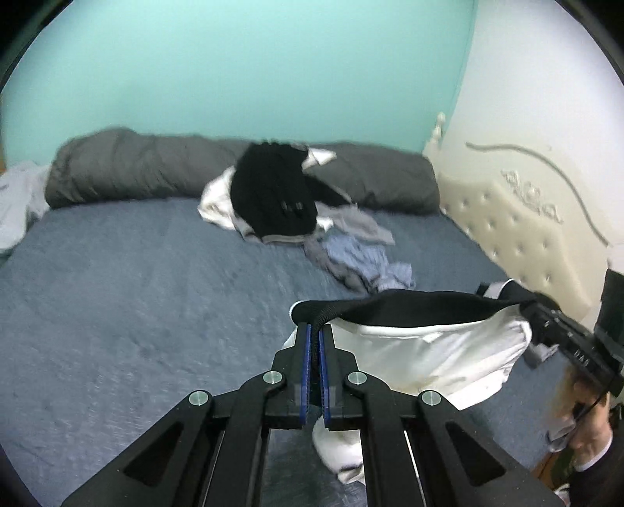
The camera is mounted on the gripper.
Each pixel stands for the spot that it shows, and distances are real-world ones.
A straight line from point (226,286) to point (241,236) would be 0.219m long.
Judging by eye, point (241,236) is 0.705m from the camera.
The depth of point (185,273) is 0.532m.
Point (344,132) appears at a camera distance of 1.061m.
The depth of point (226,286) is 0.534m.
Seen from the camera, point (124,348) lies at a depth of 0.333m.
